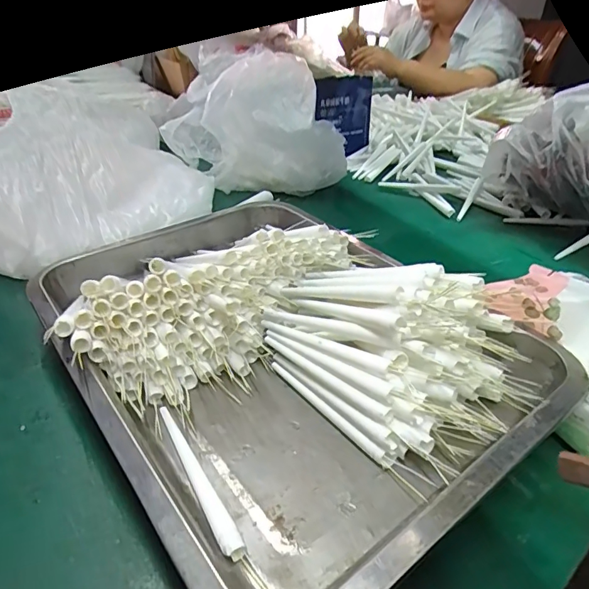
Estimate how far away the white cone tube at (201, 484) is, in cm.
26.3
